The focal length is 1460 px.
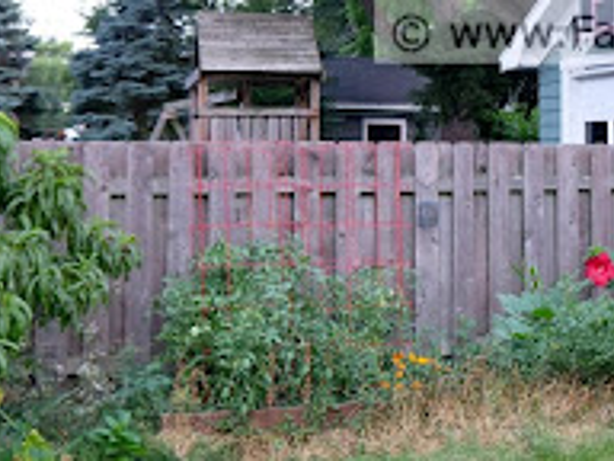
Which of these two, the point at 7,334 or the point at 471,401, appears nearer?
the point at 7,334

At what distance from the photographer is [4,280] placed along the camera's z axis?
14.3ft

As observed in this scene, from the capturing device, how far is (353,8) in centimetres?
2023

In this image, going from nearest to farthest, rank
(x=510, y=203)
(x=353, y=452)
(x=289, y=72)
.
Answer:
1. (x=353, y=452)
2. (x=510, y=203)
3. (x=289, y=72)

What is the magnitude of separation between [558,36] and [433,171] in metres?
8.78

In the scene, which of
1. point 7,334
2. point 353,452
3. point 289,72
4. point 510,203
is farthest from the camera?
point 289,72

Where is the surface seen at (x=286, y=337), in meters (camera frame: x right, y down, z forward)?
(-0.08, 0.43, 5.89)

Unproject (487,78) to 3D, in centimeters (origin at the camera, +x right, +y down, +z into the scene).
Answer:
(226, -195, 1951)

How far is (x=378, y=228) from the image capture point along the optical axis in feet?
22.4

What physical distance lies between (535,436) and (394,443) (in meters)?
0.55

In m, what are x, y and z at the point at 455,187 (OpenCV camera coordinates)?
(0.68, -0.20, 7.08)

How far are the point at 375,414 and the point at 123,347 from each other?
110 cm

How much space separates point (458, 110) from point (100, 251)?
15.1m

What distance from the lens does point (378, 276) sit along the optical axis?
6581 millimetres

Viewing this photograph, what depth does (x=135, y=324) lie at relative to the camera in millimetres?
6243

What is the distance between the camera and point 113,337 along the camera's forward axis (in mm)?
6210

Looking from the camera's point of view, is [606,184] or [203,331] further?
[606,184]

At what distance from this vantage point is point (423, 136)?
2336cm

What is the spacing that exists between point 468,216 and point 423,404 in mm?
1348

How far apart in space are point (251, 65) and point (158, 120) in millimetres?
2455

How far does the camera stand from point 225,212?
6.41m

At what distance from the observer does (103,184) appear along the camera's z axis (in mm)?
6098
